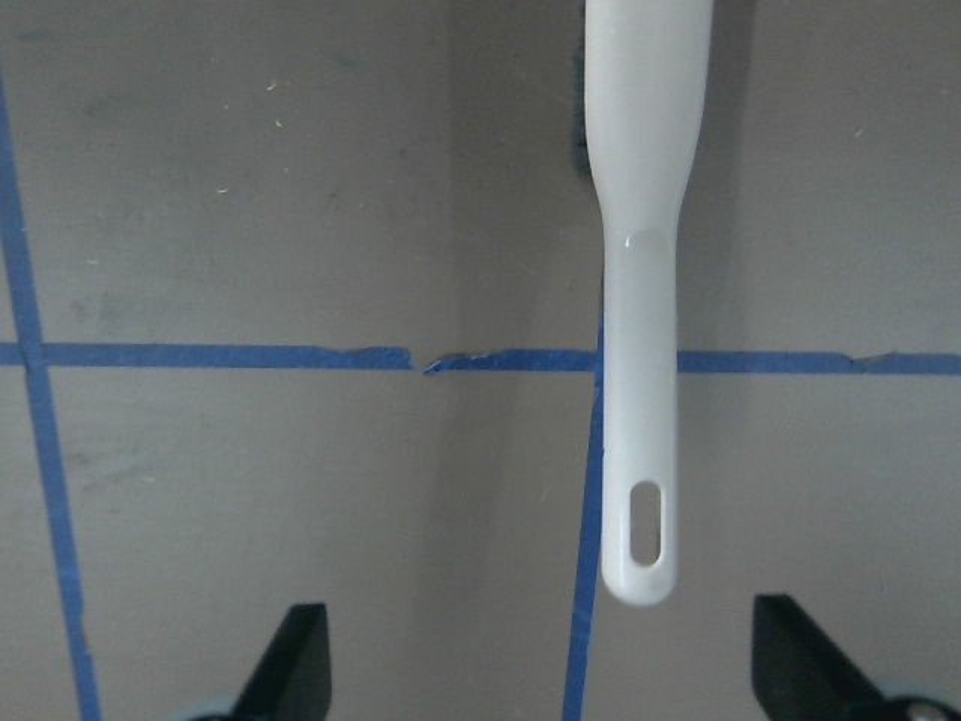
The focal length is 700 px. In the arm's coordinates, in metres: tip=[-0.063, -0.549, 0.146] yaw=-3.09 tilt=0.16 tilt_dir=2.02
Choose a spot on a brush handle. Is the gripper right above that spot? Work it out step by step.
Brush handle: pixel (646, 45)
Where the gripper would land: (492, 413)
Error right in the image ≈ 0.045 m
Error up in the image ≈ 0.135 m
Image right, in the arm's axes = (cos(yaw), sin(yaw)) = (cos(-3.09), sin(-3.09)) = (-0.999, -0.052)
Image up, in the arm's axes = (-sin(yaw), cos(yaw)) = (0.052, -0.999)
Move = error right × image right + error up × image up = 0.045 × (-0.999, -0.052) + 0.135 × (0.052, -0.999) = (-0.038, -0.137) m
Target = tip + move = (-0.063, -0.549) + (-0.038, -0.137) = (-0.101, -0.686) m
Distance to move = √((-0.038)² + (-0.137)²) = 0.142 m
Lined up (within 0.02 m)? 0.142 ≥ 0.02, so no
